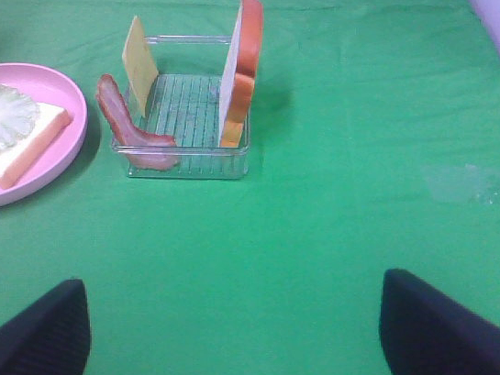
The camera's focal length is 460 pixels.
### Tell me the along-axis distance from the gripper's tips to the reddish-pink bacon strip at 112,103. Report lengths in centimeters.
Around 33.4 cm

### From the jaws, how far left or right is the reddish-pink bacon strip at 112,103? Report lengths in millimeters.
Left by 103 mm

